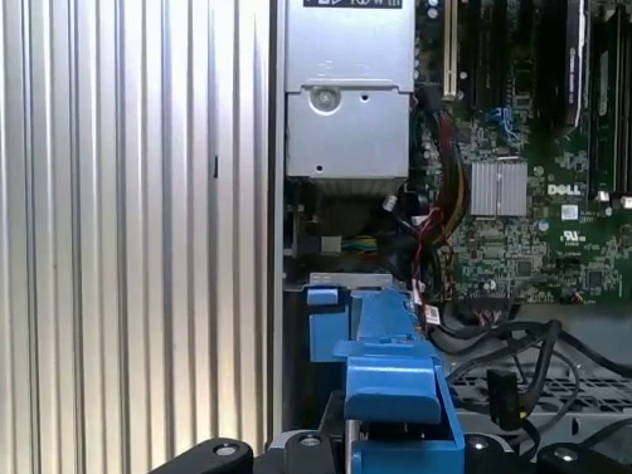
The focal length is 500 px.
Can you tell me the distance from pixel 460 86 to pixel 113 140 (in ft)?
0.940

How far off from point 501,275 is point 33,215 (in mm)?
394

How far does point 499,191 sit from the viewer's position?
38.6 centimetres

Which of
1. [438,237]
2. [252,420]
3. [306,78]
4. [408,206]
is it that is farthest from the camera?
[252,420]

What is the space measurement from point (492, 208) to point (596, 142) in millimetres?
95

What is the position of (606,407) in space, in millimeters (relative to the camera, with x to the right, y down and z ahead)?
(197, 116, 321)

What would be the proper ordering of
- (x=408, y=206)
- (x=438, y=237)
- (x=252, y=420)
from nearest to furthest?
(x=438, y=237), (x=408, y=206), (x=252, y=420)

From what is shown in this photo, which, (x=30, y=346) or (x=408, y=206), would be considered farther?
(x=30, y=346)

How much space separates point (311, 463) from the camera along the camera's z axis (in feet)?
0.344

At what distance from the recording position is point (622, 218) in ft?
1.267

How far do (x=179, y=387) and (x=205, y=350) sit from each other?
0.131 feet

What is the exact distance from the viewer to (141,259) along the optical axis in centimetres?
42.6

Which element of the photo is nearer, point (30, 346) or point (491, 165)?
point (491, 165)

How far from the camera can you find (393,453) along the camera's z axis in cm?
10.3

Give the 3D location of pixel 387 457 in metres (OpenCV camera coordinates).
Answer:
(0.015, 0.047, 0.103)

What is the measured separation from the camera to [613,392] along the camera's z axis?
0.350m

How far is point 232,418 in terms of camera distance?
0.422m

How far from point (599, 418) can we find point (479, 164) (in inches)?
7.86

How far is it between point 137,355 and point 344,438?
0.350 meters

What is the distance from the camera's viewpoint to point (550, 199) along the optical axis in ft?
1.274

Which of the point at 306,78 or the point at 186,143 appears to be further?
the point at 186,143

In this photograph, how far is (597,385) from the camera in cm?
37.1

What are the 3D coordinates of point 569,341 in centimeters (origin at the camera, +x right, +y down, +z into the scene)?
(20.8, 8.5, 39.3)
